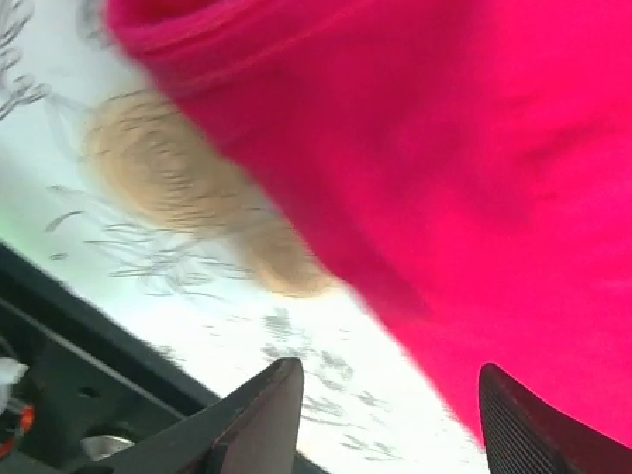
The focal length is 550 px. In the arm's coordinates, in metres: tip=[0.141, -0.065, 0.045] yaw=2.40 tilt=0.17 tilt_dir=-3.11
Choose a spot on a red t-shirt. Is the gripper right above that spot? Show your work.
Red t-shirt: at (574, 172)
Going straight down, the gripper lands at: (374, 295)
Gap right in the image: about 0.054 m
Gap up in the image: about 0.042 m
Image right, in the arm's axes = (cos(yaw), sin(yaw)) = (cos(2.40), sin(2.40)) = (-0.737, 0.675)
Image up, in the arm's axes = (-sin(yaw), cos(yaw)) = (-0.675, -0.737)
Move = gap right * image right + gap up * image up = 0.054 * (-0.737, 0.675) + 0.042 * (-0.675, -0.737) = (-0.068, 0.005) m
Goal = tip + move = (0.141, -0.065) + (-0.068, 0.005) = (0.073, -0.060) m
Distance to move = sqrt((-0.068)^2 + 0.005^2) = 0.068 m
Lined up (within 0.02 m)? 0.068 >= 0.02, so no
